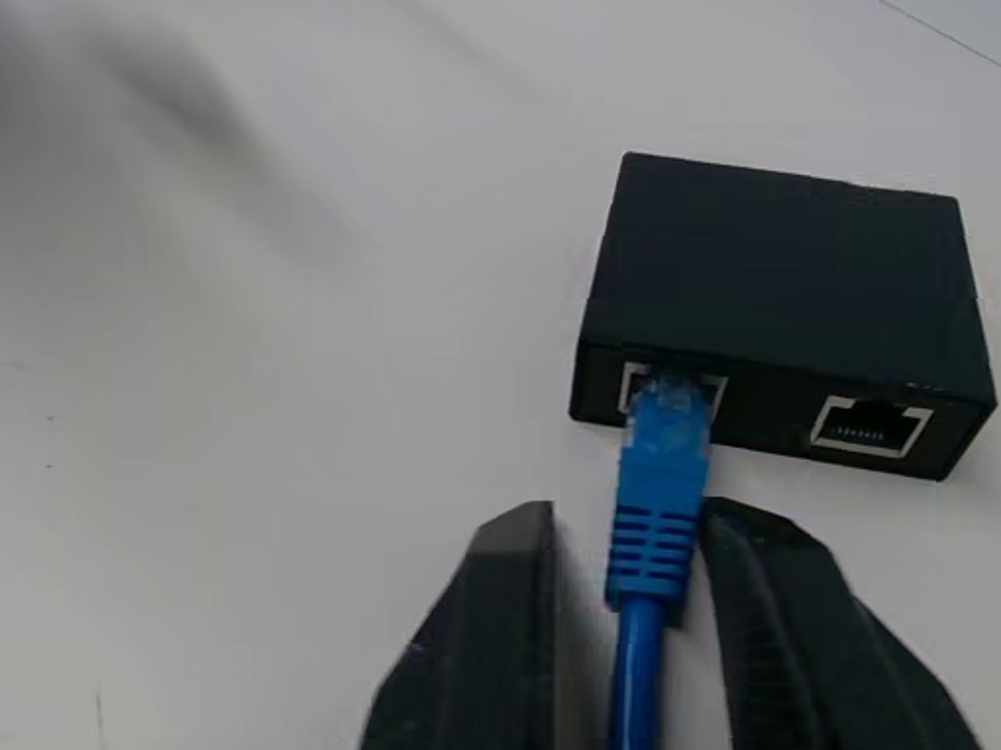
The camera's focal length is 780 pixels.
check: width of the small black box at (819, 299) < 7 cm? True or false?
True.
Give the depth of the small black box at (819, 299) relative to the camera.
About 11.0 cm.
